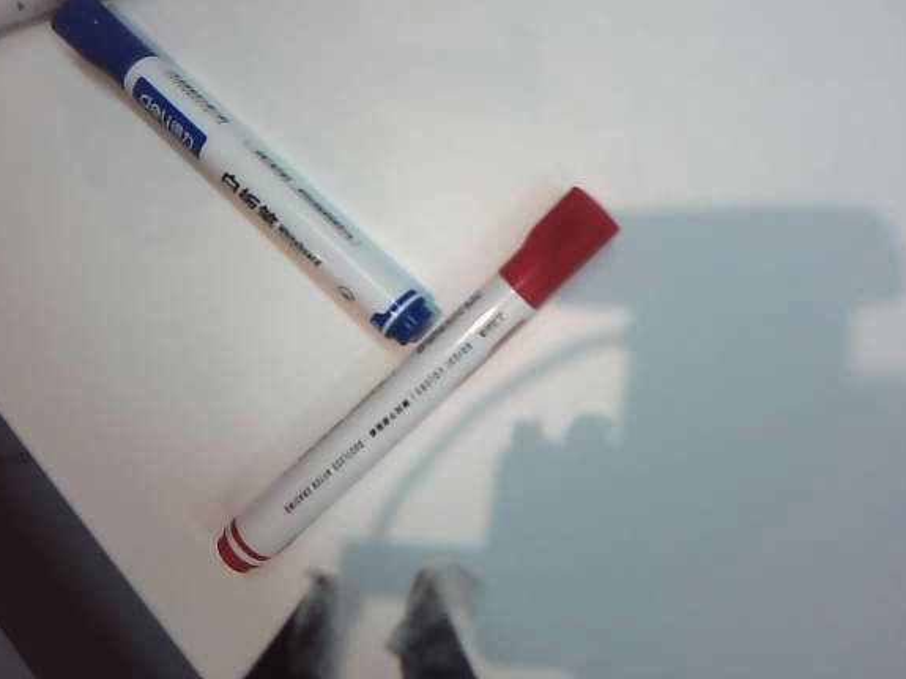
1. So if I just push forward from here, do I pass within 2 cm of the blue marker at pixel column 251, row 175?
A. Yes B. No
B
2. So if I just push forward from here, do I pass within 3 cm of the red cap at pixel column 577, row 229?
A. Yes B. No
B
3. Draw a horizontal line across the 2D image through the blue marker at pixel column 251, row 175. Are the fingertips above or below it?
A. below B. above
A
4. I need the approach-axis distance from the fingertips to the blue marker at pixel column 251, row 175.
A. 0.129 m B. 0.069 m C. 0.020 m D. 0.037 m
A
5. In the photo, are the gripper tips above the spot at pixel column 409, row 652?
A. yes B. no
A
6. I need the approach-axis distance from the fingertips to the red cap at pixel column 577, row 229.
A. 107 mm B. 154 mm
A
